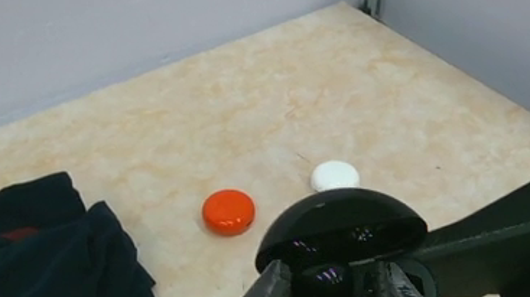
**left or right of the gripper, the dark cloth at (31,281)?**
Left.

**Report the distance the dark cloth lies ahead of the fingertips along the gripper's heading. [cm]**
12.7 centimeters.

